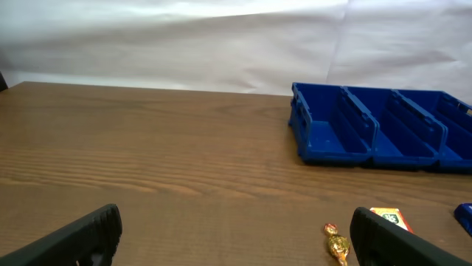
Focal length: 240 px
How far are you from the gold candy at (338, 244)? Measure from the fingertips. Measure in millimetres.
220
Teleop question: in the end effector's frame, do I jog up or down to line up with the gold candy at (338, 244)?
down
